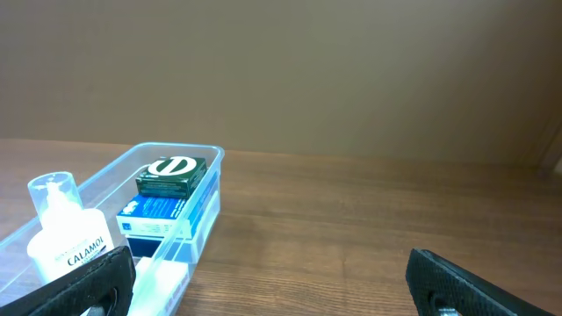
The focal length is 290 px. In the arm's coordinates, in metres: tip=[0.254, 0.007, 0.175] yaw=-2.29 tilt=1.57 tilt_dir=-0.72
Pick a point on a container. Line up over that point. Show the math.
Container: at (108, 190)
Where the gripper would land: below the picture
Offset right in the picture ≈ -0.209 m
Offset up in the picture ≈ 0.230 m
Picture right, in the arm's axes = (cos(yaw), sin(yaw)) = (cos(-2.29), sin(-2.29)) = (-0.659, -0.752)
Picture up, in the arm's axes = (-sin(yaw), cos(yaw)) = (0.752, -0.659)
Move = offset right × picture right + offset up × picture up = -0.209 × (-0.659, -0.752) + 0.230 × (0.752, -0.659) = (0.311, 0.006) m
Target = tip + move = (0.254, 0.007) + (0.311, 0.006) = (0.565, 0.013) m
Length of the move = √(0.311² + 0.006²) = 0.311 m
Lined up already (within 0.02 m)? 0.311 ≥ 0.02, so no
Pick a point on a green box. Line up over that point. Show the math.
Green box: at (170, 178)
Where the gripper would land: below the picture
Offset right in the picture ≈ -0.119 m
Offset up in the picture ≈ 0.208 m
Picture right, in the arm's axes = (cos(yaw), sin(yaw)) = (cos(-2.29), sin(-2.29)) = (-0.659, -0.752)
Picture up, in the arm's axes = (-sin(yaw), cos(yaw)) = (0.752, -0.659)
Move = offset right × picture right + offset up × picture up = -0.119 × (-0.659, -0.752) + 0.208 × (0.752, -0.659) = (0.235, -0.048) m
Target = tip + move = (0.254, 0.007) + (0.235, -0.048) = (0.489, -0.041) m
Length of the move = √(0.235² + (-0.048)²) = 0.240 m
Lined up already (within 0.02 m)? 0.240 ≥ 0.02, so no
